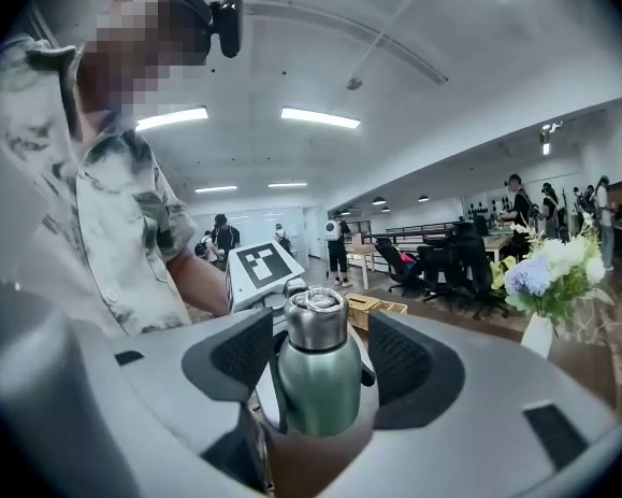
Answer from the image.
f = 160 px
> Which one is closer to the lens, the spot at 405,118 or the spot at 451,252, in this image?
spot at 451,252
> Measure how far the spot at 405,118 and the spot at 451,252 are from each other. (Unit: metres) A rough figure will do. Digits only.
2.7
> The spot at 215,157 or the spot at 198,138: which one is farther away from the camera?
spot at 215,157
